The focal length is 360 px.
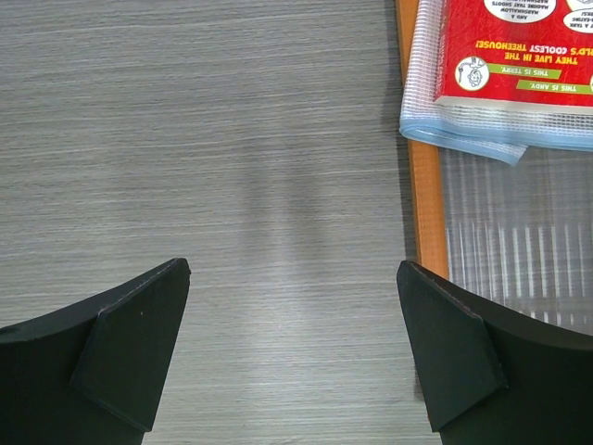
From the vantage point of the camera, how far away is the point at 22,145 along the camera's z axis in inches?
11.71

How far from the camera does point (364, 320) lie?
294 millimetres

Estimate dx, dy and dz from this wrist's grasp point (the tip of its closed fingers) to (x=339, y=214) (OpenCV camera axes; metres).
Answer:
(0.036, -0.024, 0.142)

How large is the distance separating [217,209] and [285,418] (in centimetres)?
18.3

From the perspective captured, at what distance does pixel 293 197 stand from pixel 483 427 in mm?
225

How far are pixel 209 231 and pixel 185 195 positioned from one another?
3.5cm

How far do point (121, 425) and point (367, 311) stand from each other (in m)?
0.225

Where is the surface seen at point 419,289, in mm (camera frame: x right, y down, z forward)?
(41, 23, 123)

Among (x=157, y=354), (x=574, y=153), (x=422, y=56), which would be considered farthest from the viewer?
(x=574, y=153)

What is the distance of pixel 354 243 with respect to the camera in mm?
292

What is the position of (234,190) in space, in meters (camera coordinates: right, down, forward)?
(-0.051, -0.025, 0.293)

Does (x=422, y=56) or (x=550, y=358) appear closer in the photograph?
(x=550, y=358)

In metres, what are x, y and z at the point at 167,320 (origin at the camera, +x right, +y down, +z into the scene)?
(-0.045, 0.034, 0.125)

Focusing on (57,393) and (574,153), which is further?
(574,153)

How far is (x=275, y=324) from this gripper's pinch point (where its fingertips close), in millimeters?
163

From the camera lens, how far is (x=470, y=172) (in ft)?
0.930

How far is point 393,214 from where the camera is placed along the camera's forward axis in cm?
29.0

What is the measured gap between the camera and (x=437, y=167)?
265mm

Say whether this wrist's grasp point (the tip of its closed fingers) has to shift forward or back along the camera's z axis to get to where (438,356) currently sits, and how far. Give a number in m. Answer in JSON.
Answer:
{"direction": "back", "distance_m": 0.043}

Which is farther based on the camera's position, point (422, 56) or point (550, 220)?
point (550, 220)

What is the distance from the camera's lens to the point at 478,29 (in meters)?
0.243

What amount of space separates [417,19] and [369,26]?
41 millimetres

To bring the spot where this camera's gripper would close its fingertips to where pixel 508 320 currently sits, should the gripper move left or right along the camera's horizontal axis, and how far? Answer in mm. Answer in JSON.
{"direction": "right", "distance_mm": 52}

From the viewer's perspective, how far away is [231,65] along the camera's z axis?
28.9 cm

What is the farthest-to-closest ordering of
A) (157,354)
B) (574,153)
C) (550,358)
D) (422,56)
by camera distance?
(574,153) > (422,56) > (157,354) > (550,358)

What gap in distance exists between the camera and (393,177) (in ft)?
0.946

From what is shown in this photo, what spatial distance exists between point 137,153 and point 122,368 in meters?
0.237
